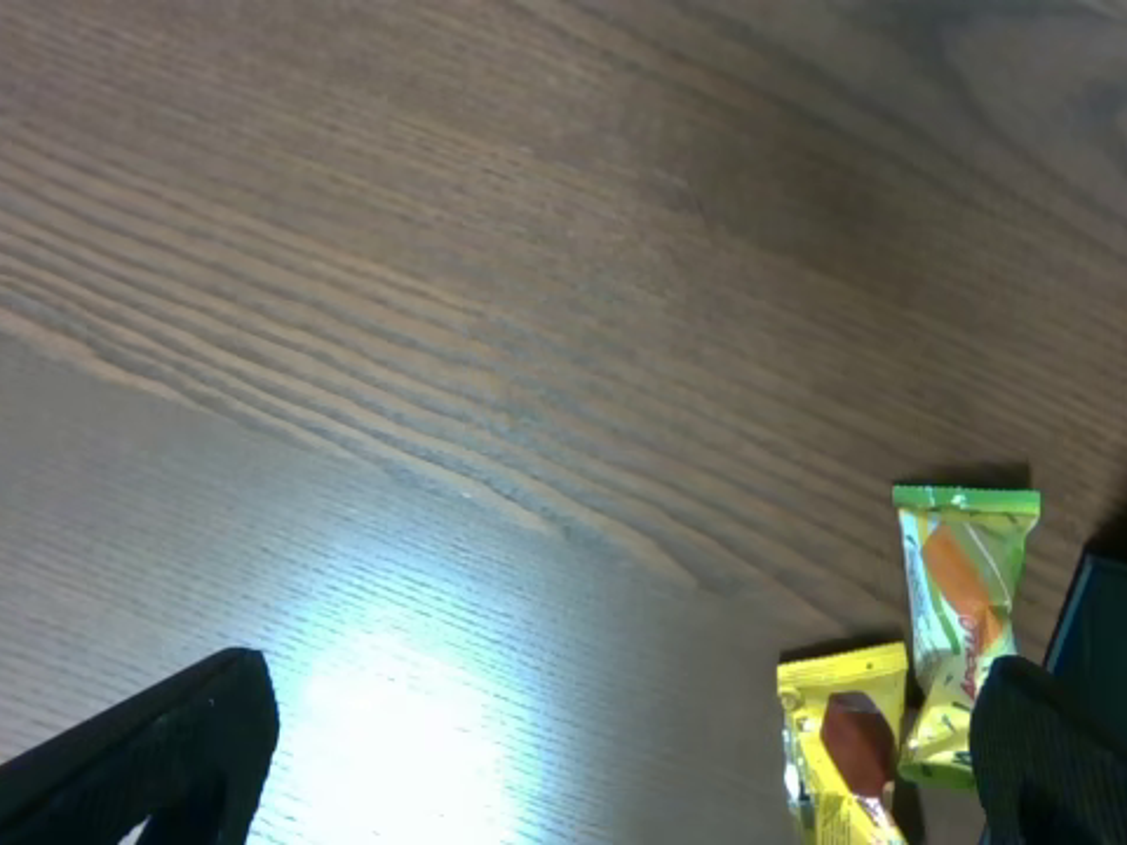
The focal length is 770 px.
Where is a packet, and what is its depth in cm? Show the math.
Position in the image: (966, 526)
Edges: (967, 489), (967, 787)
Apparent size = 787 - 489 = 298 px
Physical size: about 11.9 cm
Distance = focal length * physical size / apparent size = 770 * 11.9 / 298 = 30.7 cm
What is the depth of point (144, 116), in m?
0.304
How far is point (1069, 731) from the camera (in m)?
0.075
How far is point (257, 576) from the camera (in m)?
0.314
